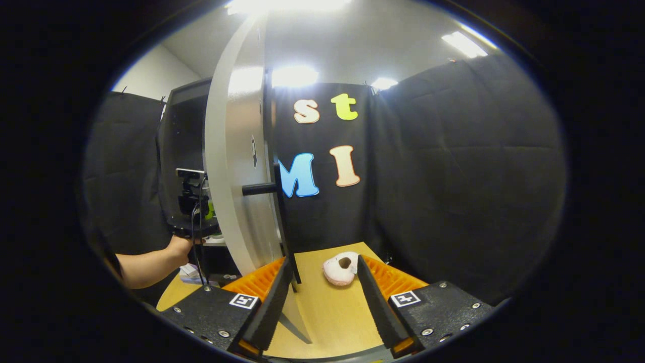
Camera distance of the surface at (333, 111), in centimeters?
I'd estimate 113.5 centimeters.
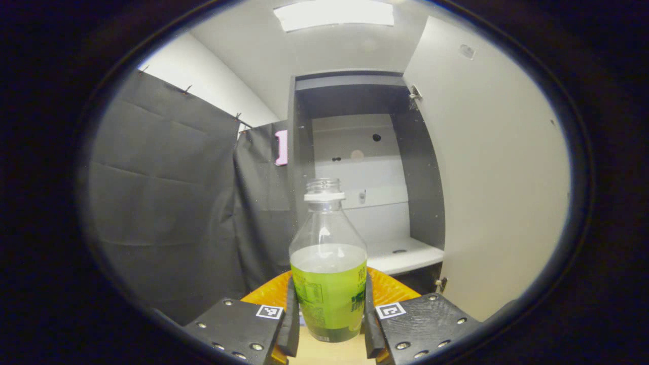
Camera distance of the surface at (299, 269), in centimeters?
I'd estimate 9.6 centimeters.
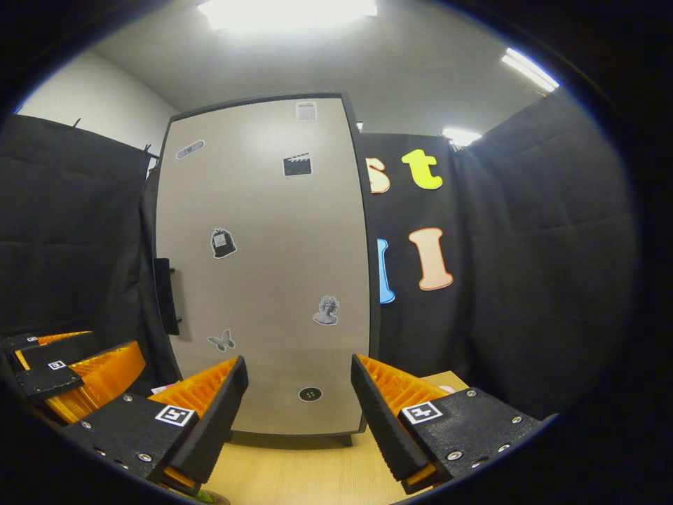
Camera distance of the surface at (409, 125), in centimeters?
I'd estimate 121.6 centimeters.
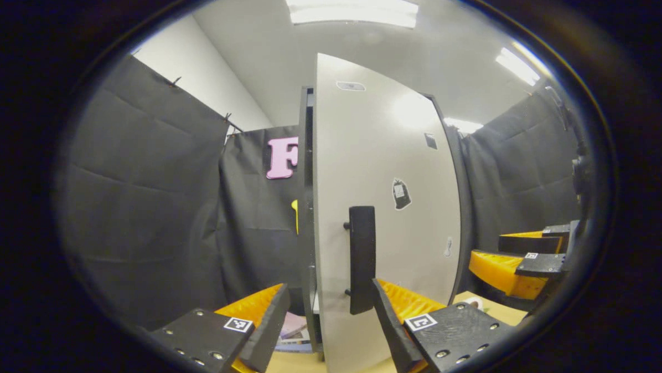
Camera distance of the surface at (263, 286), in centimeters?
I'd estimate 82.3 centimeters.
